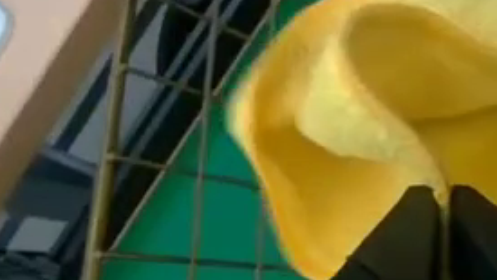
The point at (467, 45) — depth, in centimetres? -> 11.3 cm
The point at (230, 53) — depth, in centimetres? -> 33.6 cm
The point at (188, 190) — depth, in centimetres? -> 33.7 cm
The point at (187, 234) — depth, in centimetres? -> 33.0 cm
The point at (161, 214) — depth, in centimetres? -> 34.5 cm
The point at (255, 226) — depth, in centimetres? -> 30.1 cm
